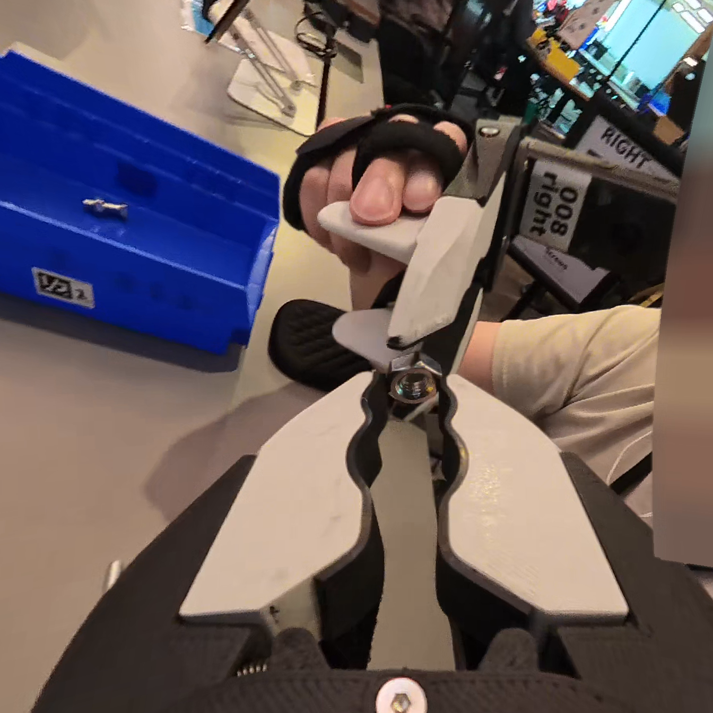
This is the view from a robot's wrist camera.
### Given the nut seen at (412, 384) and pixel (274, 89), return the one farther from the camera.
pixel (274, 89)

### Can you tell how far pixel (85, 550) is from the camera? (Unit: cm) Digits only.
30.6

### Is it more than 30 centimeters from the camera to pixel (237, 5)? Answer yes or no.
yes

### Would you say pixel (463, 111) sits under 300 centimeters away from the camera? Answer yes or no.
no

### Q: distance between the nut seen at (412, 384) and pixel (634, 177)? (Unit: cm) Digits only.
15.4

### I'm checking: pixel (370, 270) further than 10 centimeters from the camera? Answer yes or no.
yes

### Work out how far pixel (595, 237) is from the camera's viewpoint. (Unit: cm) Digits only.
21.0

